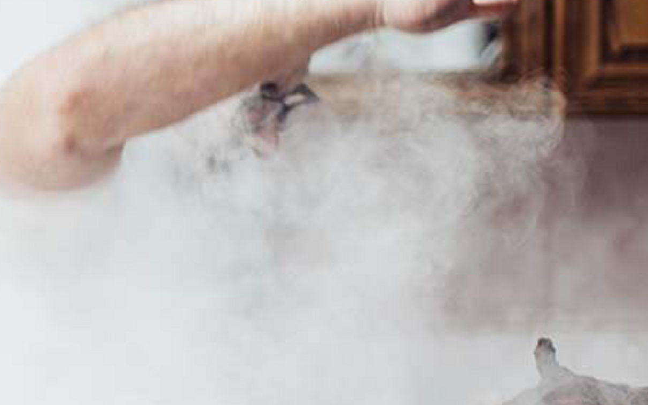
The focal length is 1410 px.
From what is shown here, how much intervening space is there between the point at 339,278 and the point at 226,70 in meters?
0.75

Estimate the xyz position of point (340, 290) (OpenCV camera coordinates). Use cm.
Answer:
(2, 12, 199)

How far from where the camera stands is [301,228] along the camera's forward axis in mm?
1994

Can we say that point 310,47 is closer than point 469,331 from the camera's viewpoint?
Yes

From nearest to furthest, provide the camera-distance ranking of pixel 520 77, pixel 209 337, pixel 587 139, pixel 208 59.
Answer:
pixel 208 59
pixel 209 337
pixel 520 77
pixel 587 139

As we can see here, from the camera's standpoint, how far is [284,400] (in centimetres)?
167

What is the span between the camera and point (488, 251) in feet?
7.85

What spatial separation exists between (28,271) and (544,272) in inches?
44.6

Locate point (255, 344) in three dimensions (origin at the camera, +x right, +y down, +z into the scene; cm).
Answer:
(-8, 17, 170)

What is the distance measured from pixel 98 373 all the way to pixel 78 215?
215mm

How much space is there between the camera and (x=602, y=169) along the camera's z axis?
2392mm

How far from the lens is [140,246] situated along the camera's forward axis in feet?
5.17

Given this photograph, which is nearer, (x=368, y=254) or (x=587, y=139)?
(x=368, y=254)

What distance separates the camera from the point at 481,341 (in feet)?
7.88

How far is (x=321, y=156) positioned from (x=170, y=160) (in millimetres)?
373

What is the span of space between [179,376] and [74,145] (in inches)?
15.0

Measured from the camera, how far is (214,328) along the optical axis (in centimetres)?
164

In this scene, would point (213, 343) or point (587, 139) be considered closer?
point (213, 343)

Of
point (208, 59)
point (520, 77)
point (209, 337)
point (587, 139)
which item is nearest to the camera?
point (208, 59)

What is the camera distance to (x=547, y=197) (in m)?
2.40

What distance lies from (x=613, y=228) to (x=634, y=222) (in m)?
0.04

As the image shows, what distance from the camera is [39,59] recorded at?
4.29 ft

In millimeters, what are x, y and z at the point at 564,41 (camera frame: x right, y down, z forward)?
(334, -224, 1945)
